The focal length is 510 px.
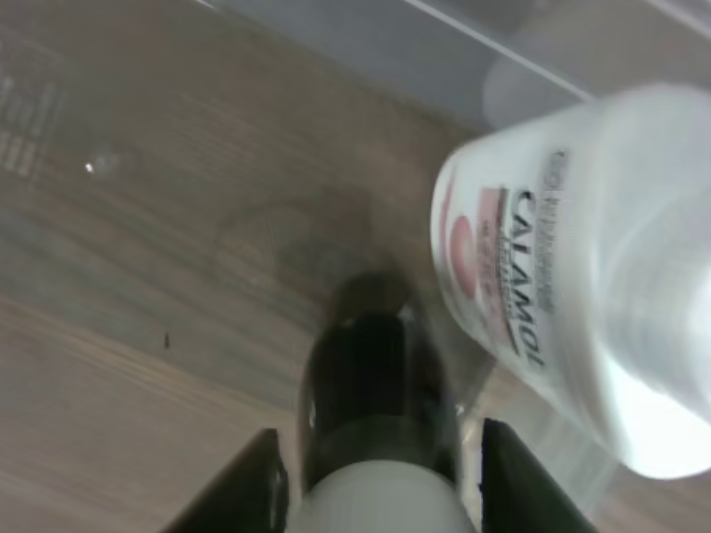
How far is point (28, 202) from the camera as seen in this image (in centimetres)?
16.5

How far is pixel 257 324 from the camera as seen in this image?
175mm

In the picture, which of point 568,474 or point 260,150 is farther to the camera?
point 568,474

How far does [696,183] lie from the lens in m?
0.073

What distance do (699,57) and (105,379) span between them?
0.756 ft

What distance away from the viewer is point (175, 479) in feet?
0.596

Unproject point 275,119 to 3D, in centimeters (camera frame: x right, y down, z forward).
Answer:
(-2.6, -4.8, 16.5)

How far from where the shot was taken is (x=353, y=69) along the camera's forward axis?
0.164m

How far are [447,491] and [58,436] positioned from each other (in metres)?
0.156

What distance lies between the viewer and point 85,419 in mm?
177

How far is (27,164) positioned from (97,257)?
0.119ft

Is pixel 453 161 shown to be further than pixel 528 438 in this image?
No

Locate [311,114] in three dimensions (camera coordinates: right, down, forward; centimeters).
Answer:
(-1.4, -4.9, 16.6)

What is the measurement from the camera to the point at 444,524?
72mm

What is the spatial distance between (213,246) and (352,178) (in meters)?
0.052

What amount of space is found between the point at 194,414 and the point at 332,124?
0.111 meters

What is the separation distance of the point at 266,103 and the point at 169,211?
48 mm

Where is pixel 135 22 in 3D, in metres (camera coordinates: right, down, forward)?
(-0.069, -0.076, 0.159)

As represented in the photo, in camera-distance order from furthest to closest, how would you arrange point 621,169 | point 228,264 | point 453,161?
1. point 228,264
2. point 453,161
3. point 621,169

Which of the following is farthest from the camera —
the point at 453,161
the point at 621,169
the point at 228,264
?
the point at 228,264

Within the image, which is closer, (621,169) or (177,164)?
(621,169)

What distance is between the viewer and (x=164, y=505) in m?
0.183

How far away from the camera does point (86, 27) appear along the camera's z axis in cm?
15.9
